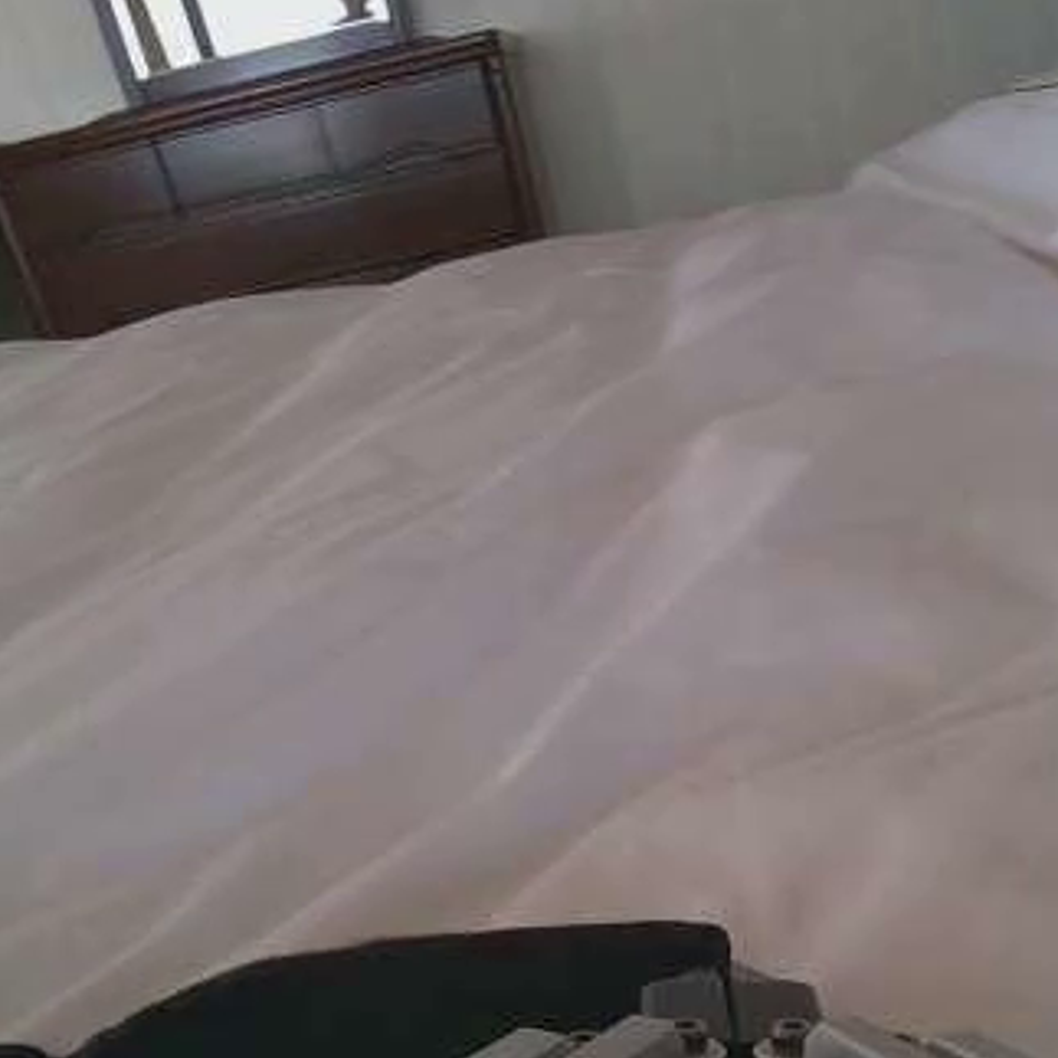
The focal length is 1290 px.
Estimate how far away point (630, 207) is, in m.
3.16
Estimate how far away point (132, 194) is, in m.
2.70
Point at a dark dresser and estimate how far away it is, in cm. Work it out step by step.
Pixel: (381, 165)
Edges: (13, 253), (520, 133)
Span in the image = √((520 - 13)² + (253 - 133)²) = 521 px
Real span ≈ 112.8 cm
Distance = focal length · real span / span in the image = 1290 · 112.8 / 521 = 279.3 cm
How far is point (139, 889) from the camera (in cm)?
33.8
